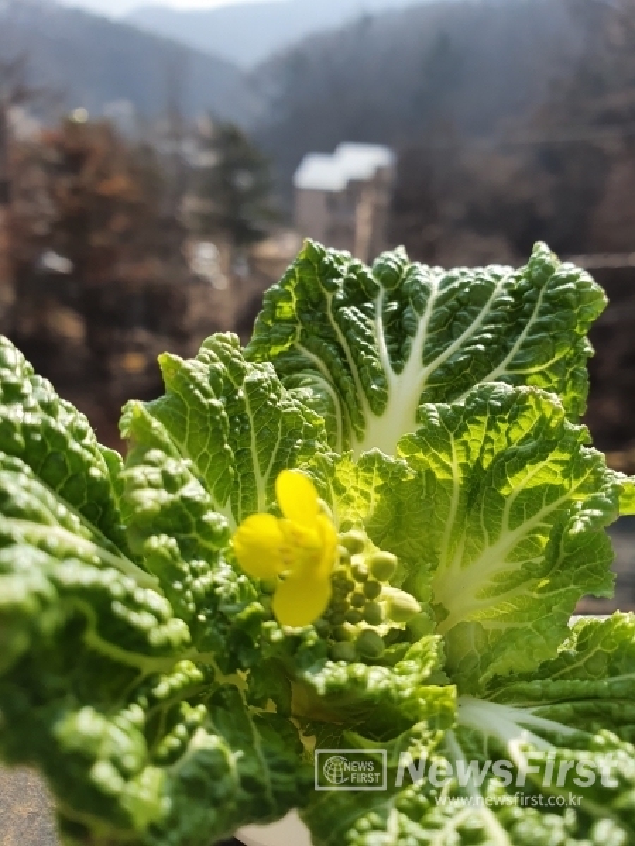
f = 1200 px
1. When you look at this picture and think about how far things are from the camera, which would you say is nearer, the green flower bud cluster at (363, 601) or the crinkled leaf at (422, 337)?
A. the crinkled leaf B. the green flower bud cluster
B
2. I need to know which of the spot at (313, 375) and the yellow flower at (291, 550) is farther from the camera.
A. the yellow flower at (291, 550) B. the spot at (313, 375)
B
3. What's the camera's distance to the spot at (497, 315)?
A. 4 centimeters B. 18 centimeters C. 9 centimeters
B
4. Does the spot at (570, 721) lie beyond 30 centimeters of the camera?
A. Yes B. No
B
